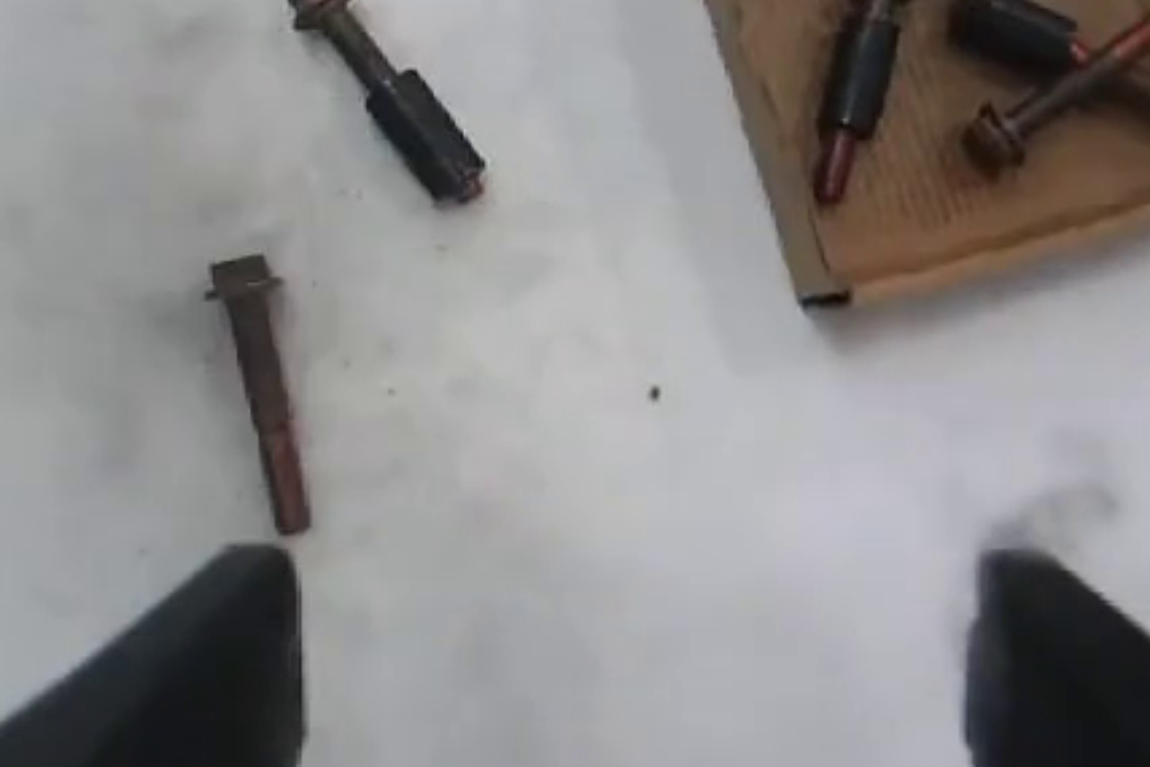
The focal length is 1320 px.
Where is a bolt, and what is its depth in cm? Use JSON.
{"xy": [243, 281], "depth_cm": 35.0}
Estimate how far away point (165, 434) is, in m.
0.352
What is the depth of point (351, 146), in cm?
37.0
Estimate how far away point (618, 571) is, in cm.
37.4
